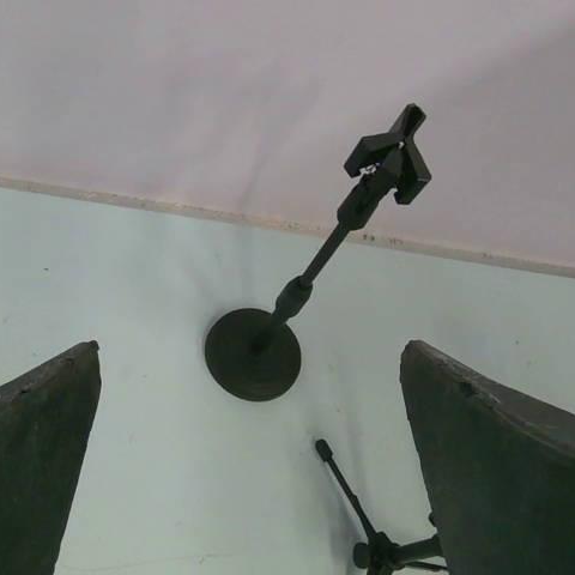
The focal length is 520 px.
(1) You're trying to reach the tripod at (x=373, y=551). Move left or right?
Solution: right
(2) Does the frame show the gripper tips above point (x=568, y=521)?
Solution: yes
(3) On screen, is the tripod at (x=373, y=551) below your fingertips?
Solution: yes
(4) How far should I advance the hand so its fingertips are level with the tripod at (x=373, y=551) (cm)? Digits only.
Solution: 3.6
